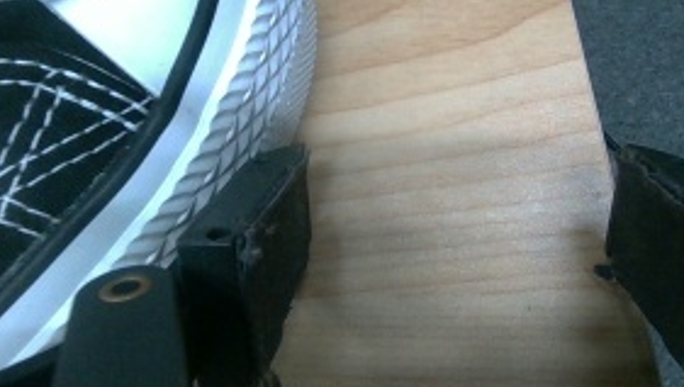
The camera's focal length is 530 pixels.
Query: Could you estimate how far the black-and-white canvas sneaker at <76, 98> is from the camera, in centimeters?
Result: around 9.1 cm
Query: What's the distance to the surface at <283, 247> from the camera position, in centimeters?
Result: around 8.0 cm
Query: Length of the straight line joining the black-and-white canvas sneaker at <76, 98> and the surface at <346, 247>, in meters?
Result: around 0.055 m
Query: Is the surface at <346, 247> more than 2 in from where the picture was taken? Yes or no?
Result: yes
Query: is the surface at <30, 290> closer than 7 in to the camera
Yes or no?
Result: yes
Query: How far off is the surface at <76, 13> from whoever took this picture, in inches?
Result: around 3.6 in
